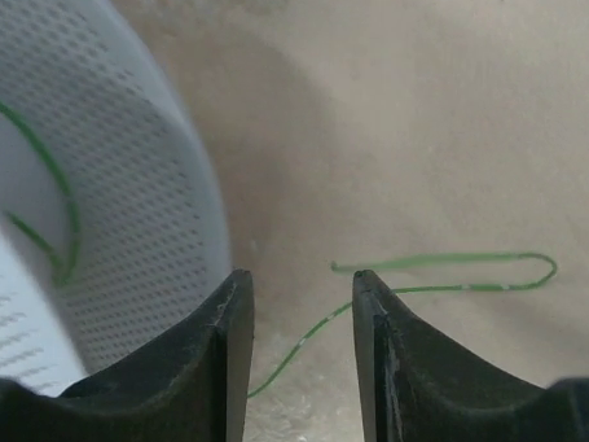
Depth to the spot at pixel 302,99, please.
22.0 cm, roughly.
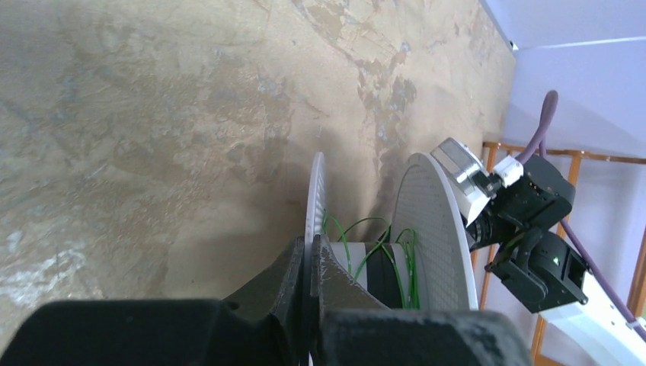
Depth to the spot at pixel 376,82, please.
33.5 cm, roughly.
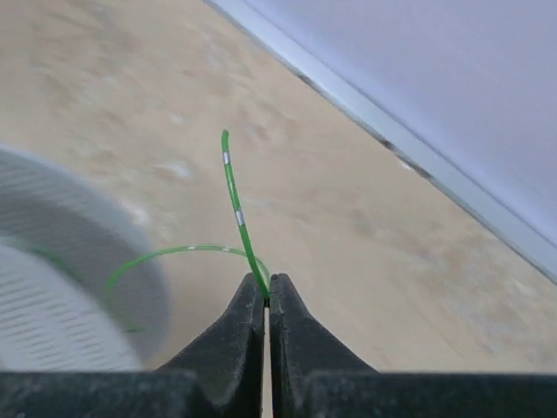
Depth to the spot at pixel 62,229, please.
27.3 cm, roughly.
